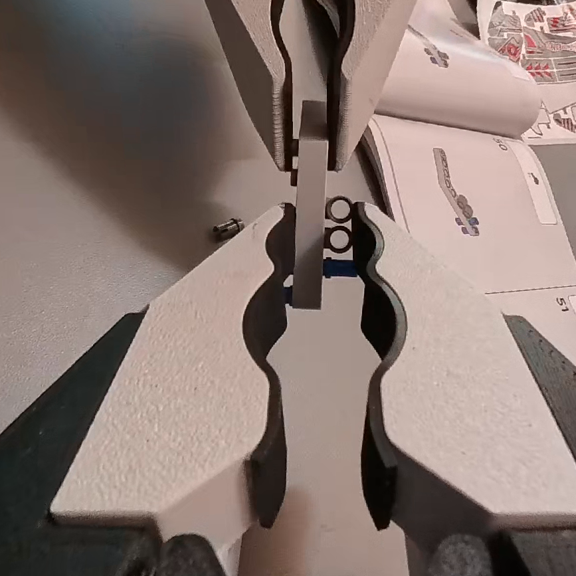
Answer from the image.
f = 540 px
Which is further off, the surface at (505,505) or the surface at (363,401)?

The surface at (363,401).

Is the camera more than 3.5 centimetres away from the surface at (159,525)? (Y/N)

Y.

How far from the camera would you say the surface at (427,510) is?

About 7.0 centimetres.

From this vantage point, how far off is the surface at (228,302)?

About 9.8 centimetres.

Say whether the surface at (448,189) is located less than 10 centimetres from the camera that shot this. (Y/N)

N.

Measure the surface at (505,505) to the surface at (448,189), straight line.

About 20.4 centimetres.

